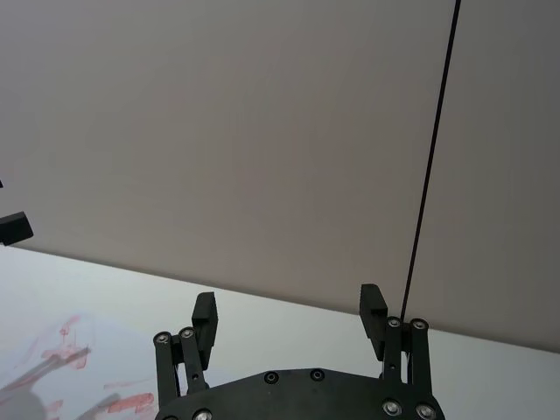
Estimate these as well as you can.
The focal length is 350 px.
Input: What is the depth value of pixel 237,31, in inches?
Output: It's roughly 16.3 inches from the lens.
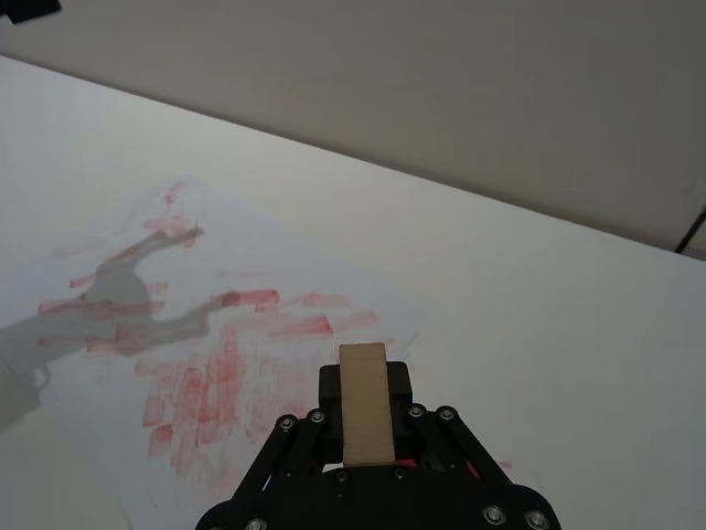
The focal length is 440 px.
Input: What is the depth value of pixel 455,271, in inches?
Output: It's roughly 13.0 inches from the lens.
